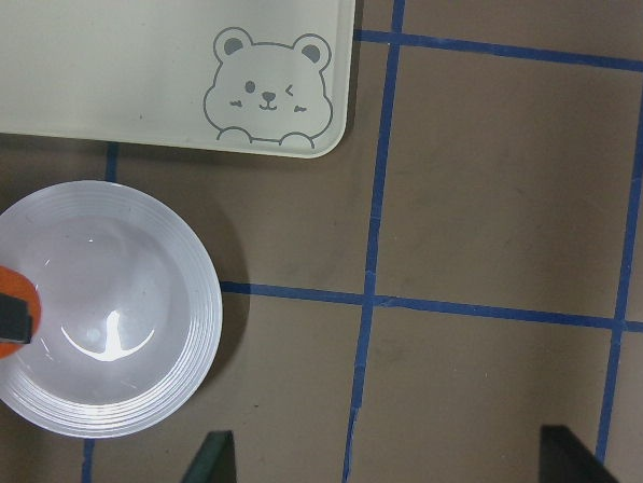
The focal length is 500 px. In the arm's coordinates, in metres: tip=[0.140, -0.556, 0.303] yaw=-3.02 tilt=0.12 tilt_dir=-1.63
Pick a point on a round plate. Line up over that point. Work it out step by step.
Round plate: pixel (123, 347)
Where the gripper would land: (354, 322)
Offset right in the image: about -0.212 m
Offset up in the image: about -0.018 m
Image right, in the arm's axes = (cos(yaw), sin(yaw)) = (cos(-3.02), sin(-3.02)) = (-0.993, -0.121)
Image up, in the arm's axes = (-sin(yaw), cos(yaw)) = (0.121, -0.993)
Move = offset right * image right + offset up * image up = -0.212 * (-0.993, -0.121) + (-0.018) * (0.121, -0.993) = (0.208, 0.044) m
Goal = tip + move = (0.140, -0.556) + (0.208, 0.044) = (0.348, -0.512) m
Distance to move = sqrt(0.208^2 + 0.044^2) = 0.213 m
Already lined up (within 0.02 m)? 0.213 >= 0.02, so no
